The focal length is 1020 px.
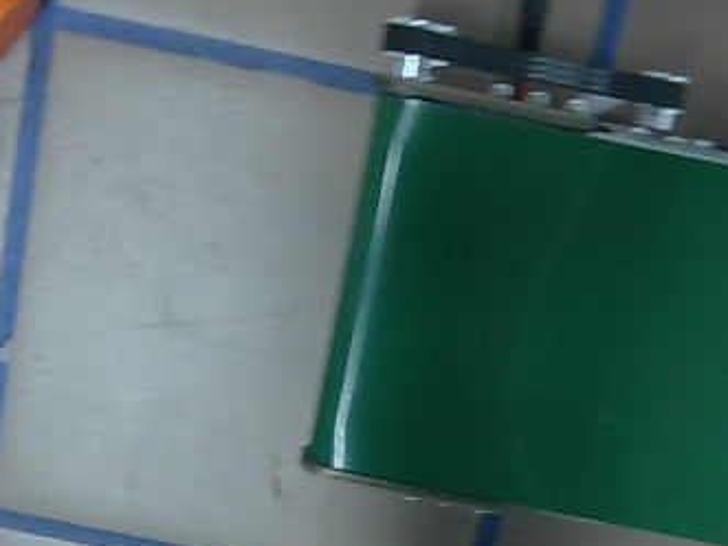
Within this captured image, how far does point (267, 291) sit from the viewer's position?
46.1 cm

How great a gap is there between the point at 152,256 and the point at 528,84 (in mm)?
183

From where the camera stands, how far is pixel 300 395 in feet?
1.548

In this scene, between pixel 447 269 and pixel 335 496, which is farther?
pixel 335 496

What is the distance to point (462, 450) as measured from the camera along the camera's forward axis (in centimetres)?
40.2

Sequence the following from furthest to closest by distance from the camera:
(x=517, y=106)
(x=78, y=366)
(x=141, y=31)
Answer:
(x=78, y=366) → (x=141, y=31) → (x=517, y=106)

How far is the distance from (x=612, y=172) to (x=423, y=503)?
0.190m

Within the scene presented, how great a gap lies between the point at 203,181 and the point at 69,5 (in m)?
0.094

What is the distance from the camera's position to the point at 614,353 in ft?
1.300

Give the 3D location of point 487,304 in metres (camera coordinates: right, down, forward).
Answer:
(0.047, 0.012, 0.391)

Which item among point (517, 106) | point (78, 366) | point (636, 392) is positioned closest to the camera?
point (517, 106)

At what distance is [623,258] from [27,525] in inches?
11.96

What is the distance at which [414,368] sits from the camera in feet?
1.294

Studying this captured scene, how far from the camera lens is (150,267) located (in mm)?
458

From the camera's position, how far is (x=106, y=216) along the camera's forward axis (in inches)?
17.85

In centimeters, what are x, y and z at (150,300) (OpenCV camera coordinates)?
(-9.7, 1.3, 46.1)

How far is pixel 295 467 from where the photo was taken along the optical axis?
47.9 cm

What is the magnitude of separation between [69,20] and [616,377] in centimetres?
27.3

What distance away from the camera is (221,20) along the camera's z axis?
1.434 ft

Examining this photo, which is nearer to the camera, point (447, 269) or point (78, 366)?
point (447, 269)

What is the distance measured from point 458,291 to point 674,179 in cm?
8.9

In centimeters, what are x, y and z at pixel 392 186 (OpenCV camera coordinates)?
(1.1, -3.2, 38.1)

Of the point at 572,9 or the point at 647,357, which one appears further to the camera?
the point at 572,9
